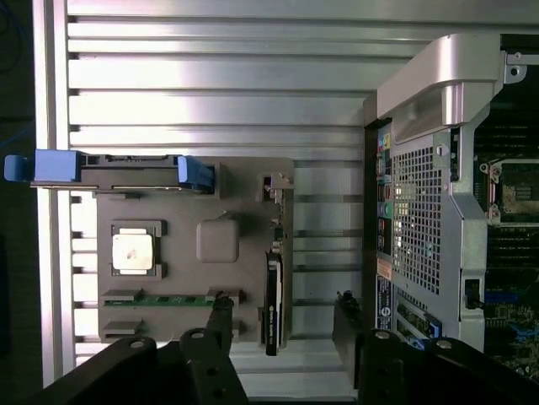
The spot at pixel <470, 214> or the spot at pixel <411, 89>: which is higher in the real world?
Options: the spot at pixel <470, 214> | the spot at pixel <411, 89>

the spot at pixel <470, 214>

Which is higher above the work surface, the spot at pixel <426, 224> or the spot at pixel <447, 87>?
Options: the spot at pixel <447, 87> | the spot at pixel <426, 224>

the spot at pixel <447, 87>

